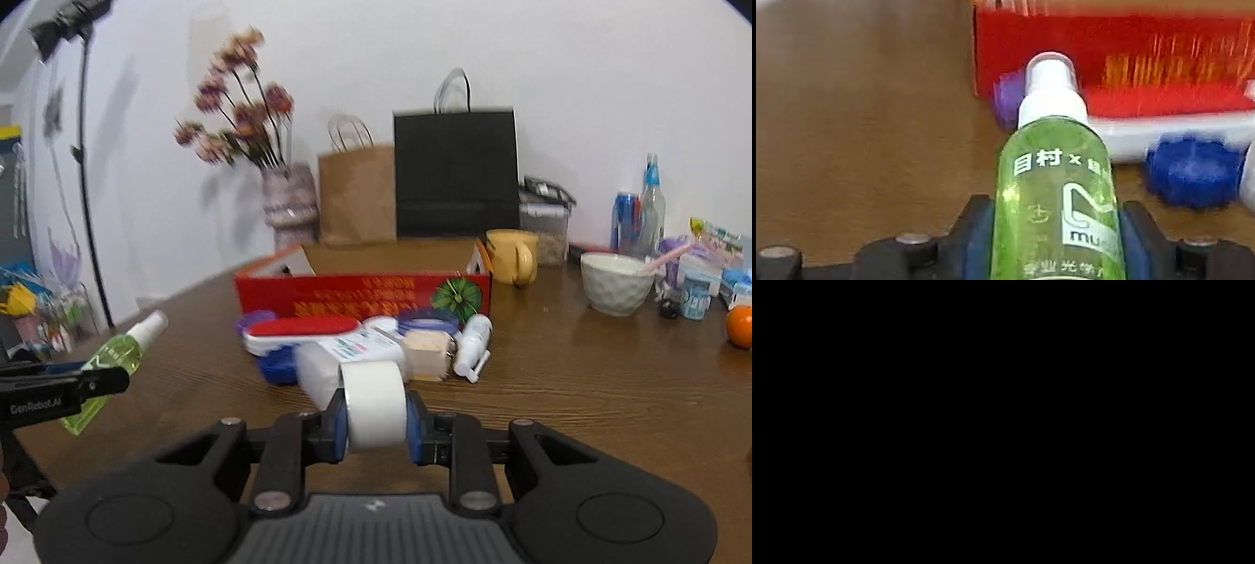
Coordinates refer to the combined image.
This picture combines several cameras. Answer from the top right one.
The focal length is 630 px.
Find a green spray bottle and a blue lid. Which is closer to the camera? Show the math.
Green spray bottle: at (1059, 237), depth ≈ 13.6 cm
Blue lid: at (1189, 162), depth ≈ 32.2 cm
Depths: 13.6 < 32.2
Closer: green spray bottle
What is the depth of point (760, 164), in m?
0.338
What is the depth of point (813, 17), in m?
0.625
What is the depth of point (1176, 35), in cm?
42.9
